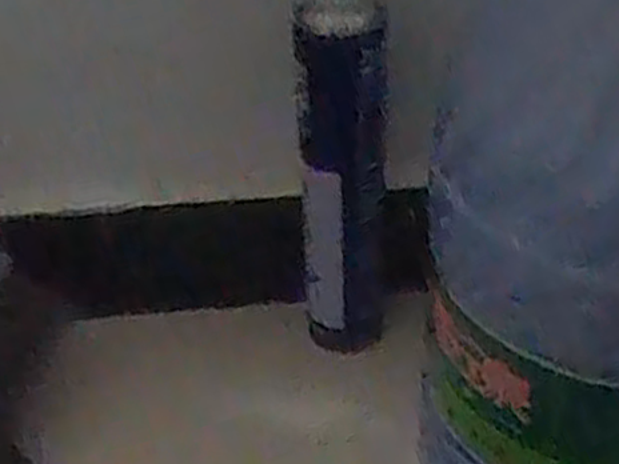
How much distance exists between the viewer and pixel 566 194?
0.438 meters

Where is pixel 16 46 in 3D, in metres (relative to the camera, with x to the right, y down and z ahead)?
(-0.177, -0.112, 0.603)

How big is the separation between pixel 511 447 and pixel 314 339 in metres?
0.280

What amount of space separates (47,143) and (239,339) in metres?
0.218

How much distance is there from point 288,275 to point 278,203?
0.070 metres

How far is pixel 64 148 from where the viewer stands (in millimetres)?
714

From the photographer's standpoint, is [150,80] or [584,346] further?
[150,80]

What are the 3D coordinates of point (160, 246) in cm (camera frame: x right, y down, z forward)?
(-12.0, 1.2, 78.6)

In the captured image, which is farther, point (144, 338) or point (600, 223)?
point (144, 338)

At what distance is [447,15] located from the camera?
650mm

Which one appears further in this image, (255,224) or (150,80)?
(255,224)

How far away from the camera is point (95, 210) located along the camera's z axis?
775mm

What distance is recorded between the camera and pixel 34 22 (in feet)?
1.876

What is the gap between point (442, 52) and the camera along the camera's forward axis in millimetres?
666

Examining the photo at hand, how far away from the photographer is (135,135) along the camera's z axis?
718 millimetres

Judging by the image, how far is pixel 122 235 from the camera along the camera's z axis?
0.780m

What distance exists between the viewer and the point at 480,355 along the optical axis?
513mm

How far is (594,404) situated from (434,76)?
292 millimetres

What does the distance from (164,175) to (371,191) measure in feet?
0.553

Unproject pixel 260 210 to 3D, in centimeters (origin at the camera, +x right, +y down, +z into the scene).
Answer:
(-3.8, -1.7, 77.1)

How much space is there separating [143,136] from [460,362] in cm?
31.5

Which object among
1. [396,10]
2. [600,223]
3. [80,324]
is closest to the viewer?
[600,223]

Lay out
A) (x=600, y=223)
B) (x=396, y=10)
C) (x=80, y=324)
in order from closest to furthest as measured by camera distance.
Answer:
(x=600, y=223) → (x=396, y=10) → (x=80, y=324)
